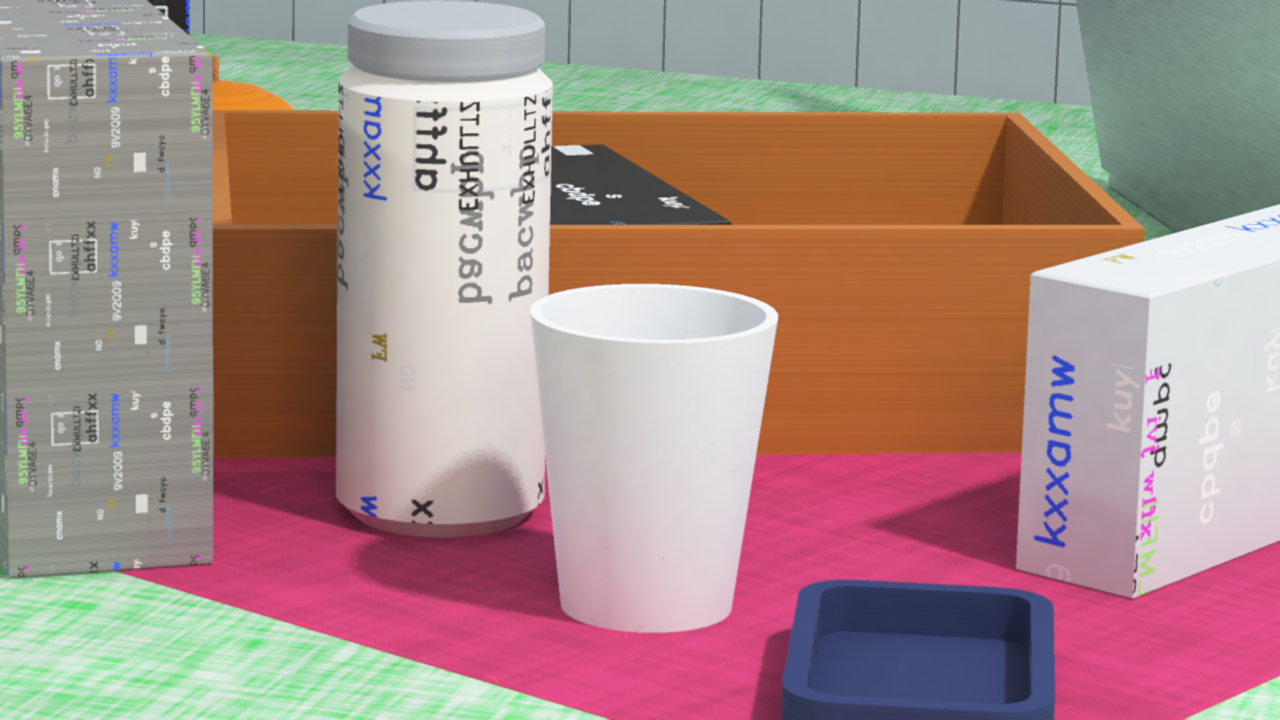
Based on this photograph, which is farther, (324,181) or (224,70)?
(224,70)

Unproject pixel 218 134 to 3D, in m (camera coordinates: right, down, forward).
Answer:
(-0.148, -0.079, 1.420)

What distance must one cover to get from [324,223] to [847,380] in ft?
0.830

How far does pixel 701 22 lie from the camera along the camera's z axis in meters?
1.978

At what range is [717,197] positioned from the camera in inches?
58.55

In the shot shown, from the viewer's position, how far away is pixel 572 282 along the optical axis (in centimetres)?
128.9

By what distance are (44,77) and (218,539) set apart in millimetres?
158

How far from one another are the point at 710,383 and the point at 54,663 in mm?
193

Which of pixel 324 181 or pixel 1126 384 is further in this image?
pixel 324 181

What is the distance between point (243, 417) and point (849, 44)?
2.389 ft

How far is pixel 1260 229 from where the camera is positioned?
1.234m

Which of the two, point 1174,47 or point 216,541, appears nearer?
point 216,541

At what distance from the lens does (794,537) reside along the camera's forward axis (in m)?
1.220

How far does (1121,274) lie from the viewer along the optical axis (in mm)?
1170

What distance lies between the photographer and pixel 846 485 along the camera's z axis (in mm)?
1277

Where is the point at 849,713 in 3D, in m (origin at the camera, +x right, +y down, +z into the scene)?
(0.053, 0.090, 1.023)

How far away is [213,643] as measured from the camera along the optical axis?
1109 millimetres
